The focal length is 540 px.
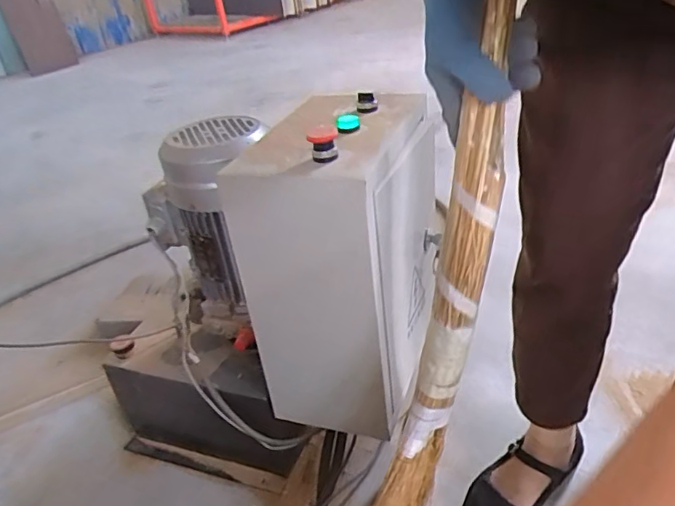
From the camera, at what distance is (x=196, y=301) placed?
0.906 meters

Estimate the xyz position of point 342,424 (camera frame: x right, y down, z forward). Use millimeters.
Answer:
(7, 246, 781)

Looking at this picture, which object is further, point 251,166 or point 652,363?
point 652,363

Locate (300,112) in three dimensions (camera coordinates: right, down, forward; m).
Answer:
(-0.052, -0.197, 0.761)

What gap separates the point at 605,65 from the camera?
503 mm

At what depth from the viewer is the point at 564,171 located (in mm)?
519

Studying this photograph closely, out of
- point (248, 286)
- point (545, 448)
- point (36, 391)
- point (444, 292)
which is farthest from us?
point (36, 391)

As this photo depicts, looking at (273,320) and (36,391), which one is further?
(36,391)

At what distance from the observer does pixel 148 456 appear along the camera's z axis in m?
0.986

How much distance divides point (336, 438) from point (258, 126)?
0.496 meters

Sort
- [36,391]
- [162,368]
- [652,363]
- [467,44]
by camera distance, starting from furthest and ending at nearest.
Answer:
[36,391] > [652,363] > [162,368] > [467,44]

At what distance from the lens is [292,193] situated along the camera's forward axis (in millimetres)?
587

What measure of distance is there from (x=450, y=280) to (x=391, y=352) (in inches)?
8.46

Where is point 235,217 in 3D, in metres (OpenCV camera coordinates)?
(-0.118, -0.041, 0.628)

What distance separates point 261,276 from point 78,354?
0.784m

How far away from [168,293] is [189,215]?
2.201 feet

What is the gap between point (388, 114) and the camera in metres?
0.741

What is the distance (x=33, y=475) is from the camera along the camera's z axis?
1023 mm

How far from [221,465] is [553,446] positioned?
54.5cm

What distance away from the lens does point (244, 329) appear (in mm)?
874

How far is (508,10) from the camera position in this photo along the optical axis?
44.4 cm

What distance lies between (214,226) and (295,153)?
209 mm

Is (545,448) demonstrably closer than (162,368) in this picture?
Yes
